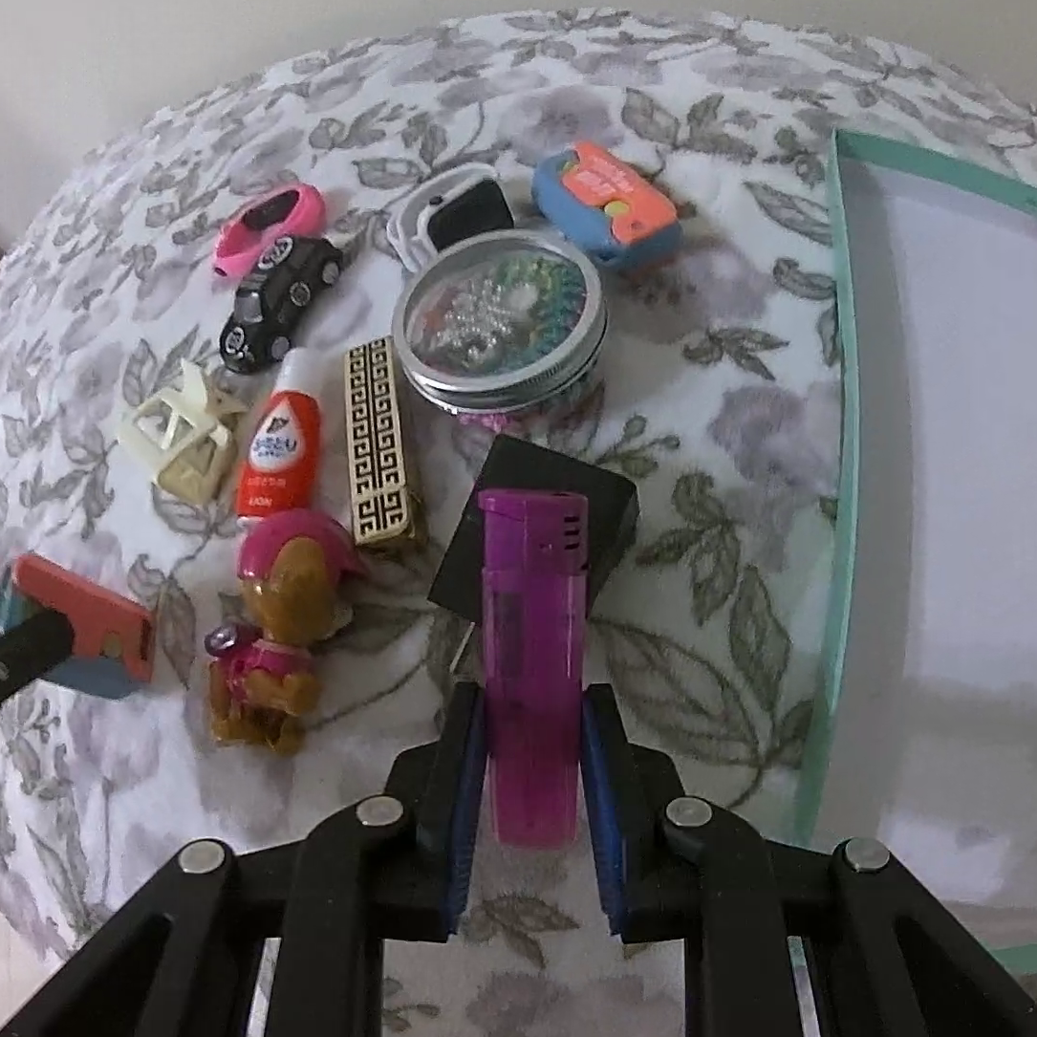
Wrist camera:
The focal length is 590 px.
1. How wide do my fingers need to spread to hold the translucent magenta lighter @ (533, 530) (cm)?
1.9 cm
2. Which would the camera see as farther away: the shallow teal-rimmed box @ (852, 146) or the translucent magenta lighter @ (533, 530)?
the shallow teal-rimmed box
